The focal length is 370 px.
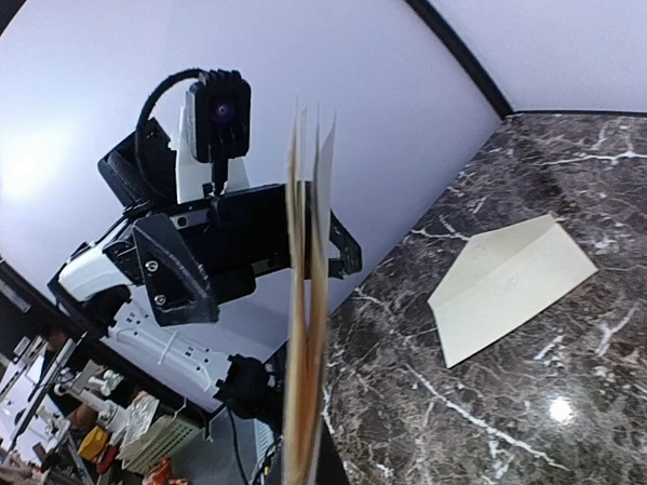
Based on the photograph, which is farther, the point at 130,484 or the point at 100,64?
the point at 130,484

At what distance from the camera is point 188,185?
23.4cm

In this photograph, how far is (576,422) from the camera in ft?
0.855

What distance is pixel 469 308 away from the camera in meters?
0.473

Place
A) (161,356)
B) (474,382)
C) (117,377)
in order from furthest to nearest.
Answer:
(117,377) → (161,356) → (474,382)

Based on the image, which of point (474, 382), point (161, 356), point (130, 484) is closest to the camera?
point (474, 382)

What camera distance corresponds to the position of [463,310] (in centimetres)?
47.8

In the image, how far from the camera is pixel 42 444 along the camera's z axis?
7.879 ft

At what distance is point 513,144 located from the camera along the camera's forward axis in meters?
0.635

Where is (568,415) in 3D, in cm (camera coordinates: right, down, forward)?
(23.4, 16.1, 27.1)

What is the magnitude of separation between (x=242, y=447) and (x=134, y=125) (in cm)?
64.1

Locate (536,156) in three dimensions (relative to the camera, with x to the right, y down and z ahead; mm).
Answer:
(371, -150, 561)

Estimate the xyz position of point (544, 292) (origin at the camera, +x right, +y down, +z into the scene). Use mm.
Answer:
(267, 59, 389)

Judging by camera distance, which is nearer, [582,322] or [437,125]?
[582,322]

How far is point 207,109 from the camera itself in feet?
0.633

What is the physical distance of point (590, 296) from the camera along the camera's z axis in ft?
1.098

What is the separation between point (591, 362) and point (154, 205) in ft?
1.392

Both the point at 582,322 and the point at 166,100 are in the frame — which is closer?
the point at 582,322

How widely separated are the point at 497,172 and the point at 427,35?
0.334m

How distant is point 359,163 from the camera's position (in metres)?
0.725

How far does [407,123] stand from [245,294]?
605mm

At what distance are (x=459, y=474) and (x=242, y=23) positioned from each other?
0.771 m

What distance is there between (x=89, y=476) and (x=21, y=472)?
2.820 ft
